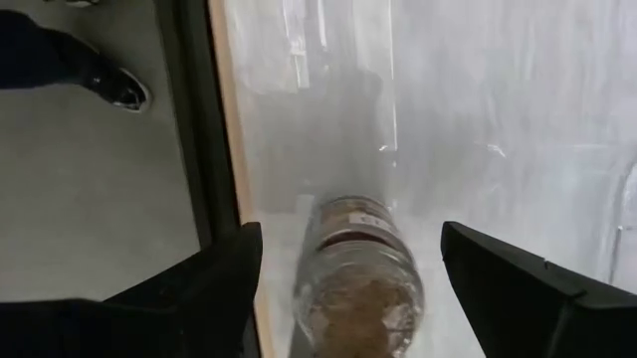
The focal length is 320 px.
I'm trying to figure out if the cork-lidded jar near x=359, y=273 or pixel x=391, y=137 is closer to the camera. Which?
Pretty sure it's the cork-lidded jar near x=359, y=273.

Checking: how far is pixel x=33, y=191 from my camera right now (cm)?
Around 74.3 cm.

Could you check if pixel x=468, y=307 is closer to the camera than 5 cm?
no

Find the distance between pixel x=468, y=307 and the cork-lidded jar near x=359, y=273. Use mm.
Around 32 mm, point to point.

